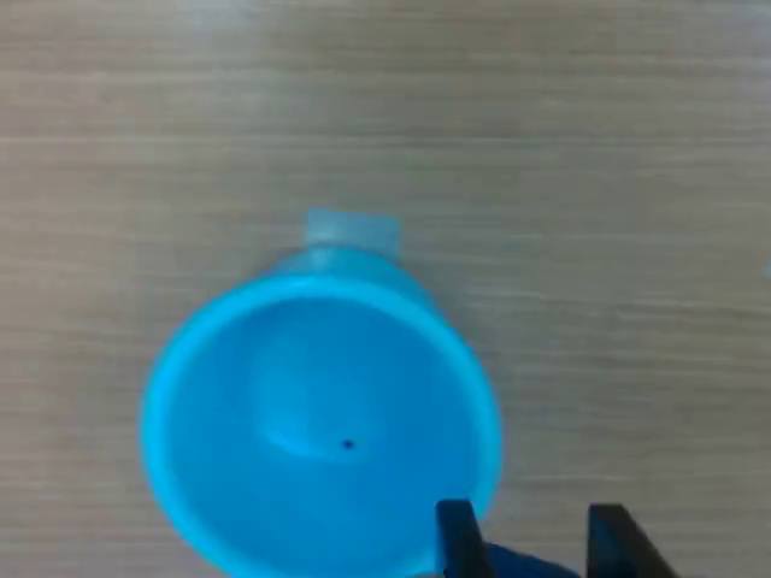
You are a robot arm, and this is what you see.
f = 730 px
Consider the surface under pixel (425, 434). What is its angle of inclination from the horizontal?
75 degrees
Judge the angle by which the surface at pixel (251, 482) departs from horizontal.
88 degrees
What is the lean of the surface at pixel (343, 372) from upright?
88 degrees
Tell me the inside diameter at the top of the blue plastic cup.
9 cm
